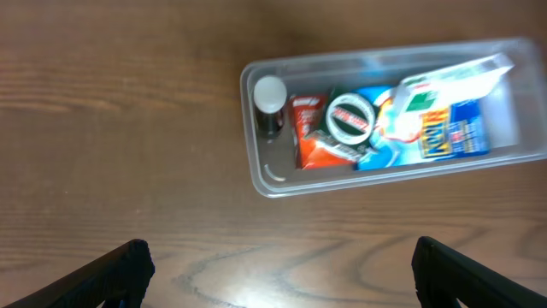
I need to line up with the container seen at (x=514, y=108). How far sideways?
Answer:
27.3 cm right
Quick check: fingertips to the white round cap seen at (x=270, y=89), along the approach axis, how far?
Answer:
17.6 cm
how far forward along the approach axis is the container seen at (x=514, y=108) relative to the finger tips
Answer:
23.7 cm
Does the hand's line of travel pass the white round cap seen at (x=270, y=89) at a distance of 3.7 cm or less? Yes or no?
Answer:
yes
